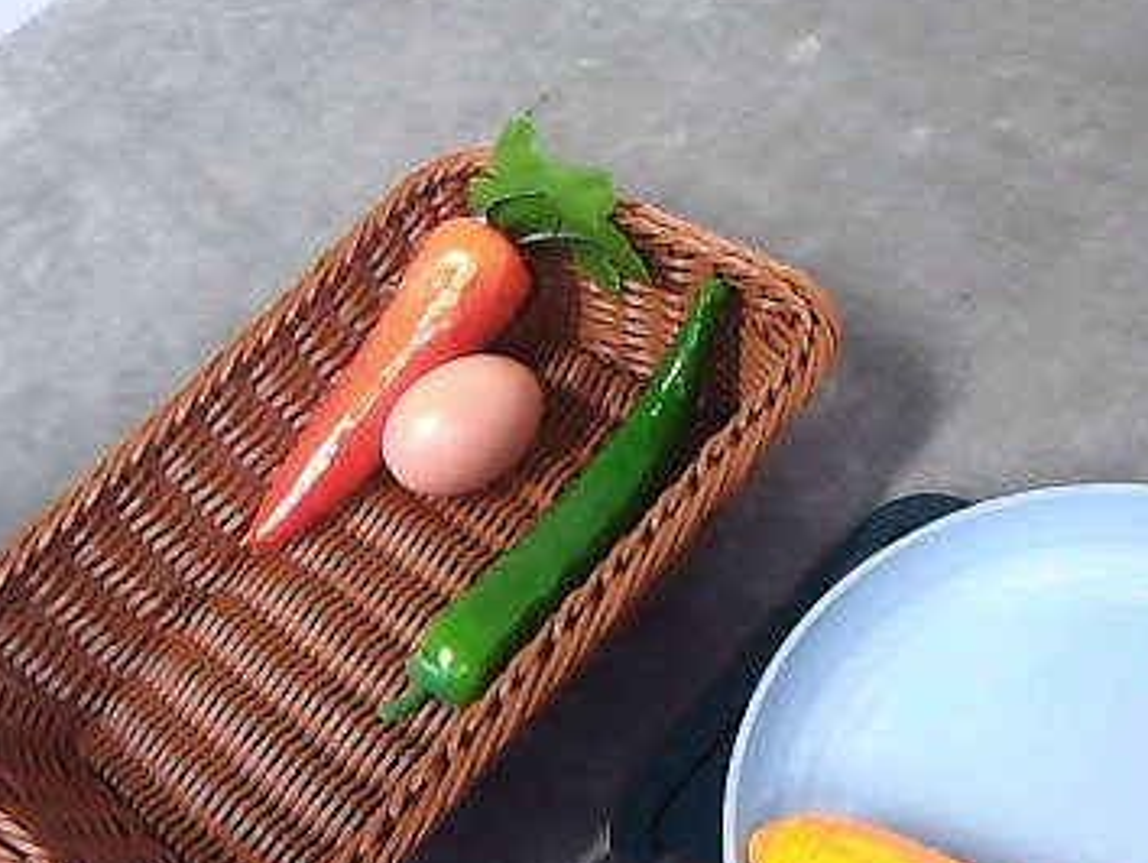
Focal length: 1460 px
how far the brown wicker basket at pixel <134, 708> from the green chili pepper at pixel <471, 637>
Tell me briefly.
Somewhere around 14.3 cm.
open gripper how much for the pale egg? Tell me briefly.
5.9 cm
